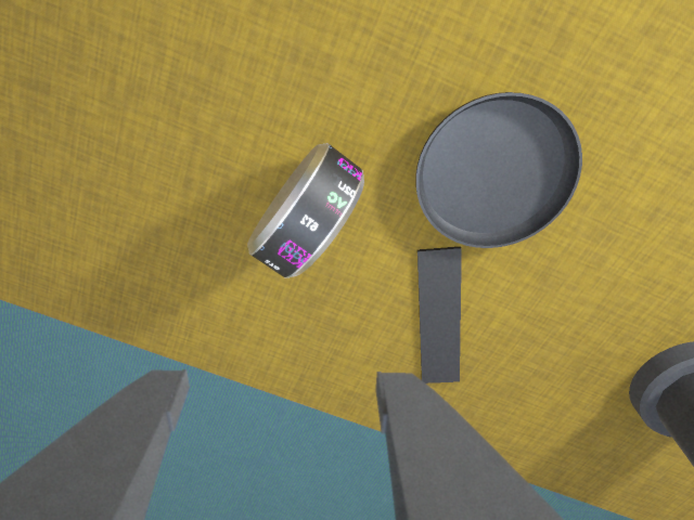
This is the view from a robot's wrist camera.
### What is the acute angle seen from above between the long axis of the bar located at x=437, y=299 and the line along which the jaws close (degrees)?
approx. 83°

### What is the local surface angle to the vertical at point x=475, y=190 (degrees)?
approx. 90°

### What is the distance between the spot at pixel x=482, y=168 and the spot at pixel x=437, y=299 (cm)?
approx. 10.7 centimetres

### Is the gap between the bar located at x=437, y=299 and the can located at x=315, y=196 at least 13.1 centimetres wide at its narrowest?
no

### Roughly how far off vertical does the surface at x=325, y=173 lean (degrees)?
approx. 35°

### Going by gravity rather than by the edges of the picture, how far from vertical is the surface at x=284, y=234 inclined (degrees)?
approx. 87°

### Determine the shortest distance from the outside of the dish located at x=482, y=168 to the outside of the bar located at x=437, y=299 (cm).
approx. 1.1 centimetres

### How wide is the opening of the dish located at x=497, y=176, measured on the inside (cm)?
approx. 10.1 centimetres

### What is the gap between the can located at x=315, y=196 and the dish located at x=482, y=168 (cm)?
approx. 3.8 centimetres

